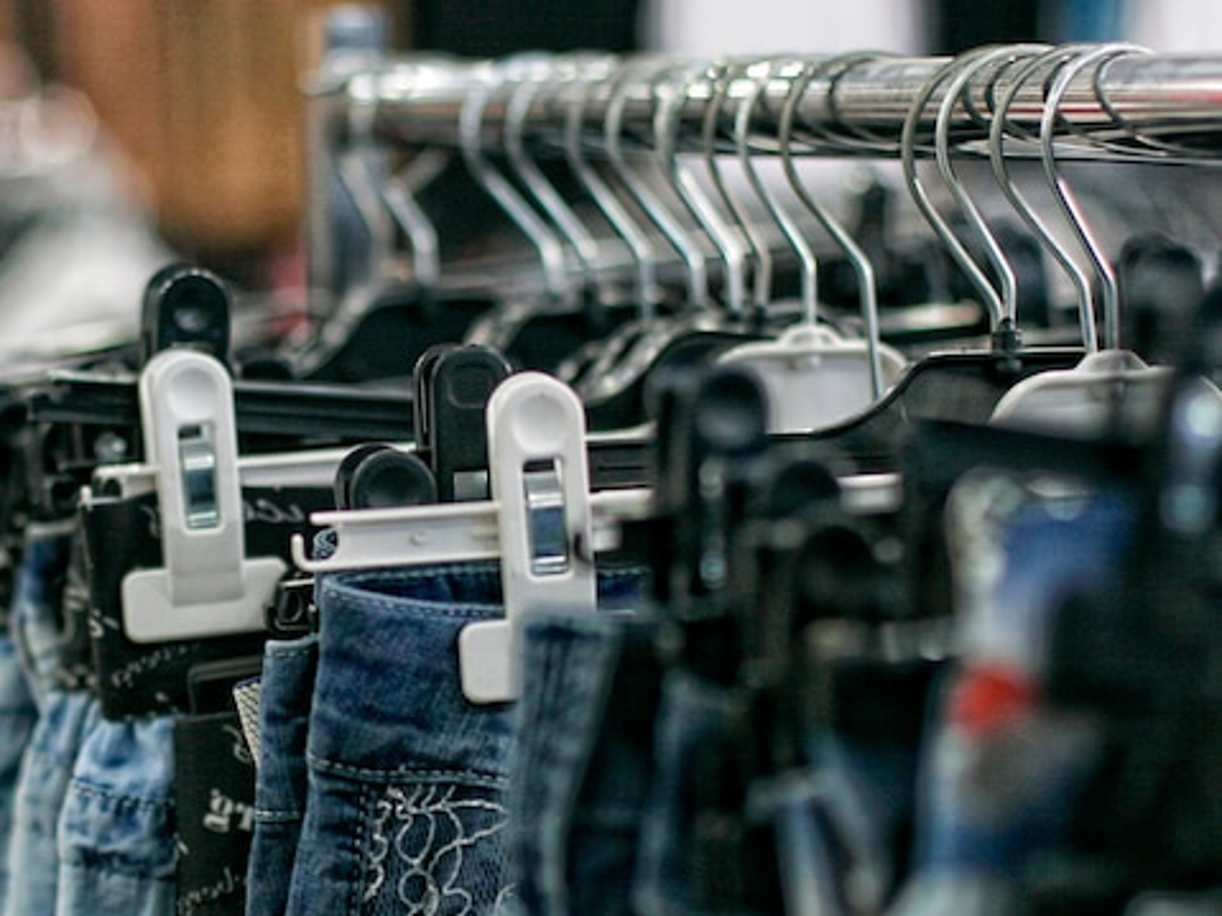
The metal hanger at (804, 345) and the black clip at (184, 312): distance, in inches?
I get 6.0 inches.

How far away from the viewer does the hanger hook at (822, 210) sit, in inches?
34.0 inches or so.

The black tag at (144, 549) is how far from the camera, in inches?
Close to 31.9 inches.

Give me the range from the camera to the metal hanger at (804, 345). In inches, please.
Somewhere near 32.4 inches.

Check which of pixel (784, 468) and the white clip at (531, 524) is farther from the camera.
It's the white clip at (531, 524).

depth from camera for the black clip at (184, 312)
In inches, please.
It's roughly 32.8 inches from the lens.

